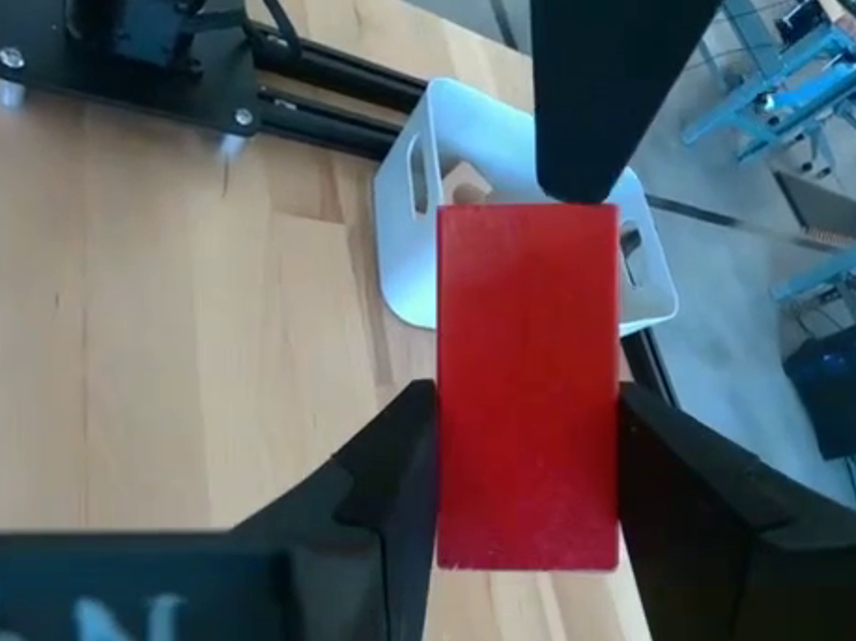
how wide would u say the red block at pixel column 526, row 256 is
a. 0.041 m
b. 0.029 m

b

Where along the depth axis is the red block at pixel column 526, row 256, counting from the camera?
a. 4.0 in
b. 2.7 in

a

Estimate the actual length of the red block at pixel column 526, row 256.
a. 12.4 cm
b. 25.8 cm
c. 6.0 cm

c

